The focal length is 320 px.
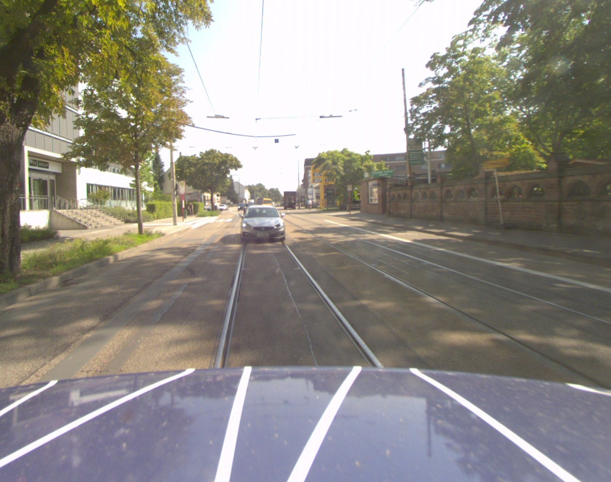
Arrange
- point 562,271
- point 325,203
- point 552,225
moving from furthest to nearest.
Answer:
1. point 325,203
2. point 552,225
3. point 562,271

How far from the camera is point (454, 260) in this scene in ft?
31.6

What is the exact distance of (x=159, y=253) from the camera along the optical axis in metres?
11.1

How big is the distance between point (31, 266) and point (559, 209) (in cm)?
1682

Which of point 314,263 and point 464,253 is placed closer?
point 314,263

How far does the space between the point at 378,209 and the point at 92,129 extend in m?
25.4

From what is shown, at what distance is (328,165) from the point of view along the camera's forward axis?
49.6 m

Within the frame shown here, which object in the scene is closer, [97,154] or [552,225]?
[97,154]

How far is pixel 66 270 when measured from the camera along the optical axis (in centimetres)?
730

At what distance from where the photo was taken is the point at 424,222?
69.9 feet

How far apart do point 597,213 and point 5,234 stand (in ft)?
53.0

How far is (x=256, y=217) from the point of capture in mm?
14387

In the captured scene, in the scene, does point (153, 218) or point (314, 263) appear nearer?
point (314, 263)

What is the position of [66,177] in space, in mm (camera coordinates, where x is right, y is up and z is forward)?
(-19848, 5076, 23303)

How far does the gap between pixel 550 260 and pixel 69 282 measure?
12353mm

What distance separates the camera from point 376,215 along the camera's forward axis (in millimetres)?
29844

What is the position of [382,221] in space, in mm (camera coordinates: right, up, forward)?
(4923, 1397, 23257)

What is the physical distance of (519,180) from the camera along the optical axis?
14.5m

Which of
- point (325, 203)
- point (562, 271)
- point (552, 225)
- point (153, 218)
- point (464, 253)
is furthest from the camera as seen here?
point (325, 203)

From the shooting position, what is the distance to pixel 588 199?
12.1 m

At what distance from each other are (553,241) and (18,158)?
15.5 meters

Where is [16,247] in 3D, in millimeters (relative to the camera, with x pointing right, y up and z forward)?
(-6087, -192, 5889)

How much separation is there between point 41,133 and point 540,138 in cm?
3891
